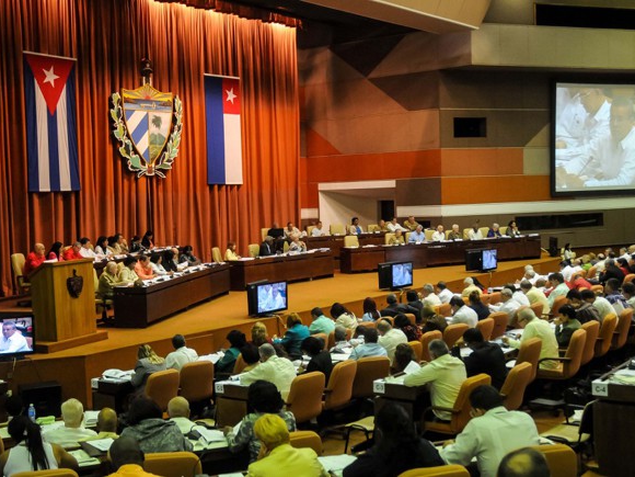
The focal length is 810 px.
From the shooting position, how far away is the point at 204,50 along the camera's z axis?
18615 mm

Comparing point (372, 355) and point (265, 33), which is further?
point (265, 33)

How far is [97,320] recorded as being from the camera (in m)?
12.3

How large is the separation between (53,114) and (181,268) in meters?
3.99

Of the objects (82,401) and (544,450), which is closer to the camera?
(544,450)

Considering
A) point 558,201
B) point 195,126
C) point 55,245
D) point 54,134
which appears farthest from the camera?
point 558,201

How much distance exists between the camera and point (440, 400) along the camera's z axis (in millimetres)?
6371

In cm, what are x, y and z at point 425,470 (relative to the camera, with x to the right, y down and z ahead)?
(49, 105, 368)

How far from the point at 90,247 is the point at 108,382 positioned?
642cm

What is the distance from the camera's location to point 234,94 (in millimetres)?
19398

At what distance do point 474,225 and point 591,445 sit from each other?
1507cm

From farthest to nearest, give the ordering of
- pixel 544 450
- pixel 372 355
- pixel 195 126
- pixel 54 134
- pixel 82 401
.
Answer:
pixel 195 126 > pixel 54 134 > pixel 82 401 > pixel 372 355 > pixel 544 450

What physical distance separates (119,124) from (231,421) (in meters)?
10.8

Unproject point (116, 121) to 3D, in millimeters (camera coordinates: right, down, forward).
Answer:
(-4051, -2362, 16296)

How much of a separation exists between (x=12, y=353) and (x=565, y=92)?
17850mm

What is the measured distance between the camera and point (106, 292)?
39.5ft

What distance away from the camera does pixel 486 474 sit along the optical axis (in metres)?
4.43

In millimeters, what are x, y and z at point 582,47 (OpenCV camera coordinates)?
(6937, -4978, 21169)

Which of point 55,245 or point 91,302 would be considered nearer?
point 91,302

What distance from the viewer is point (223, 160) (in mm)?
19132

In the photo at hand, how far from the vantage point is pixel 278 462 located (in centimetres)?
406

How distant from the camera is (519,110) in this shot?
22.0 meters

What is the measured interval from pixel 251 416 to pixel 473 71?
17.6 meters
